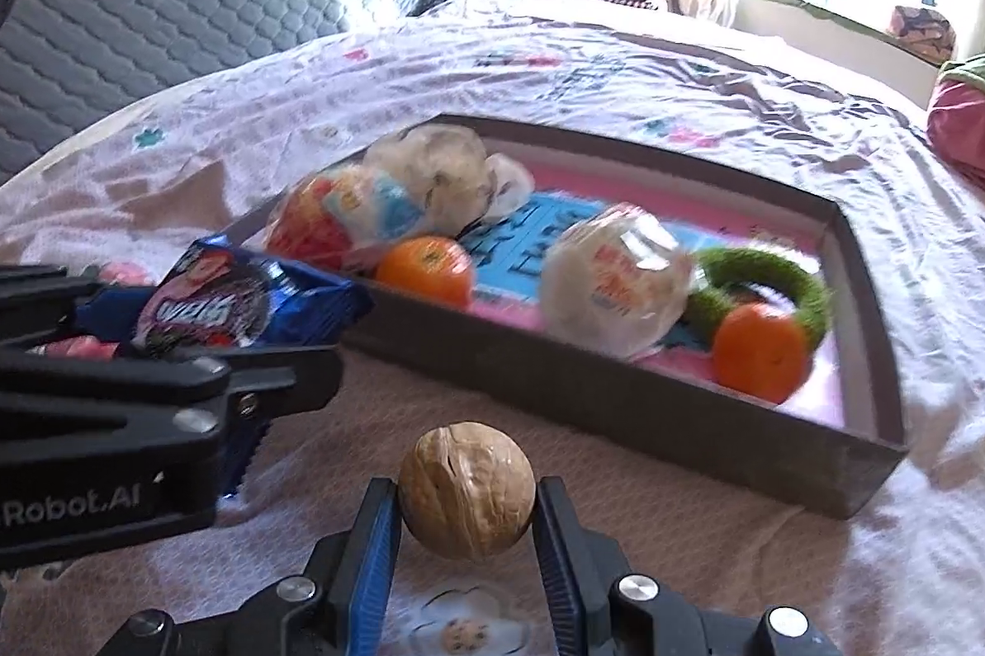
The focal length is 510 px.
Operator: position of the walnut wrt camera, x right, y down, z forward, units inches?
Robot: (0.0, 1.0, 4.1)
